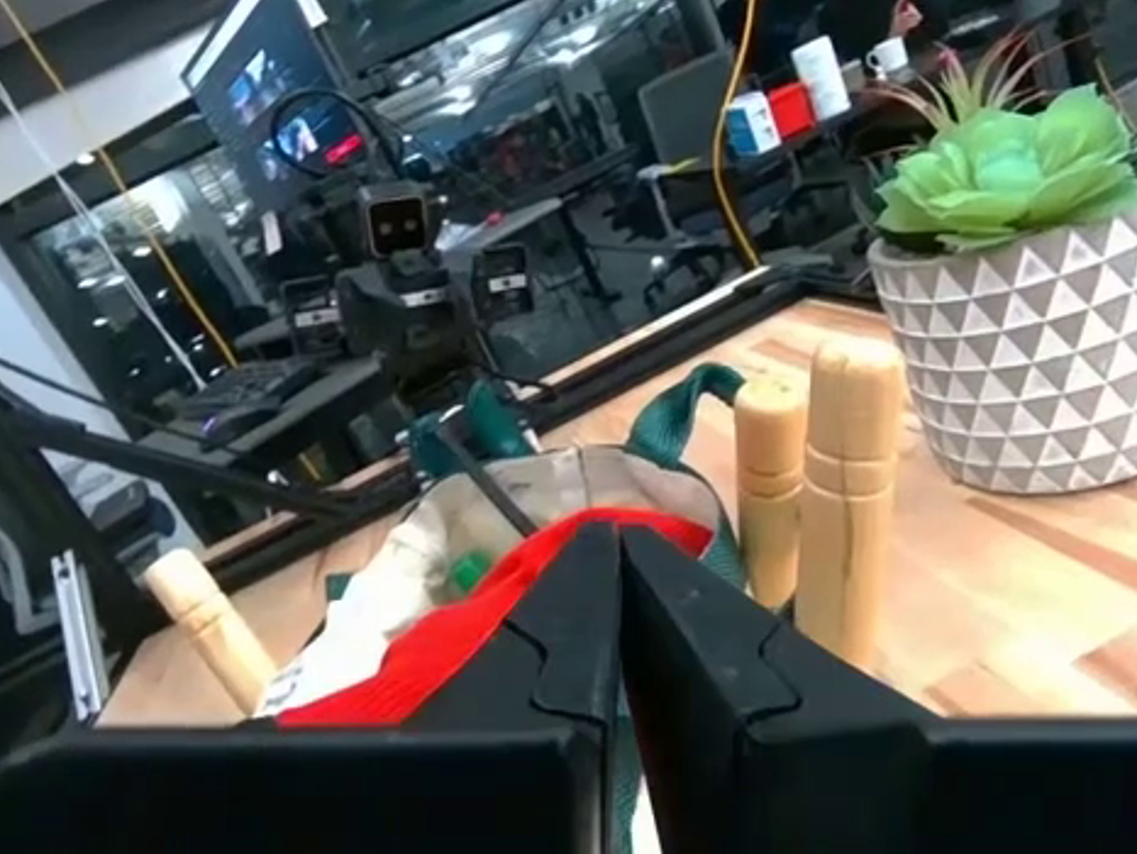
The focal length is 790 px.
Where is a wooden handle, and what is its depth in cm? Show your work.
Location: (860, 369)
Opposite edges: (800, 499), (890, 507)
Apparent span = √((890 - 800)² + (507 - 499)²) = 90 px
Actual span ≈ 1.7 cm
Distance = focal length × actual span / apparent span = 790 × 1.7 / 90 = 14.9 cm
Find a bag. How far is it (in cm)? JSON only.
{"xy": [589, 477], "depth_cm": 27.7}
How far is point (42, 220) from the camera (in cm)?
346.3
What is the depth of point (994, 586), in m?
0.337
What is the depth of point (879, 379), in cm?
13.8
